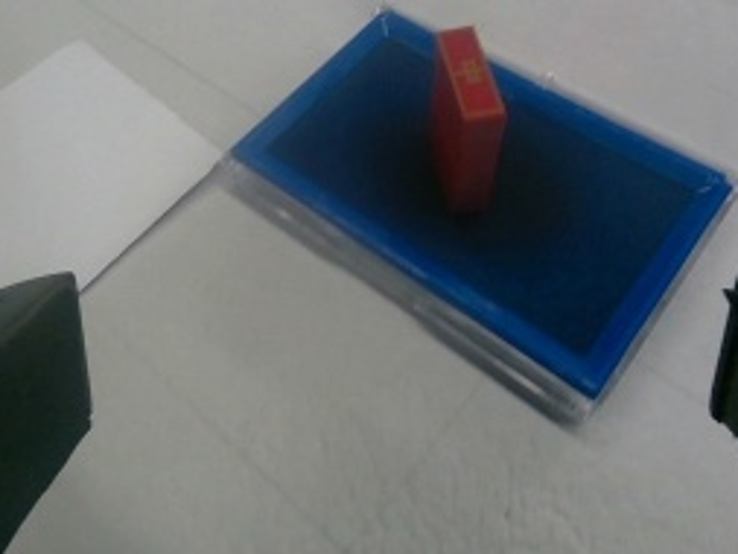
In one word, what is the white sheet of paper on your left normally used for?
Writing

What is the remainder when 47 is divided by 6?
The remainder is 5.

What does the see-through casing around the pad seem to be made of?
Clear plastic

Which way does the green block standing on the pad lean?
The block is red, not green.

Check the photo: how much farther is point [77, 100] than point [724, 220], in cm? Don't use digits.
four centimetres

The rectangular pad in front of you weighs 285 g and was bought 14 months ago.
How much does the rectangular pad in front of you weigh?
285 g

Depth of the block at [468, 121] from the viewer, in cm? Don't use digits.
fifteen centimetres

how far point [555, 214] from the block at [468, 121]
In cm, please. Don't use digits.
five centimetres

